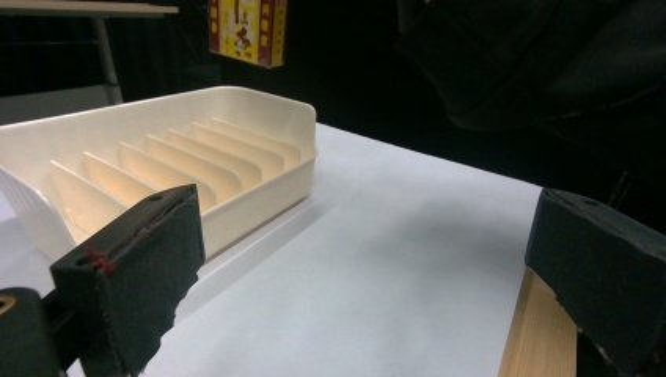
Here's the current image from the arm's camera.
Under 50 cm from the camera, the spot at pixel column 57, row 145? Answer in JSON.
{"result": true}

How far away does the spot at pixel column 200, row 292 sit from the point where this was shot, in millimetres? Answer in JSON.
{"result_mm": 242}

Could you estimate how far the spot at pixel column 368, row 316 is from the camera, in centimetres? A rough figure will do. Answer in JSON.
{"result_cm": 23}

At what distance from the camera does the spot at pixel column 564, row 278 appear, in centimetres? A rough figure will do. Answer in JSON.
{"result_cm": 8}

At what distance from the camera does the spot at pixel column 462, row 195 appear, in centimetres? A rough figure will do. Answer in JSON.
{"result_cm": 40}

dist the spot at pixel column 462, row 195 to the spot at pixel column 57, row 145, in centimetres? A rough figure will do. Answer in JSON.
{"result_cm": 39}

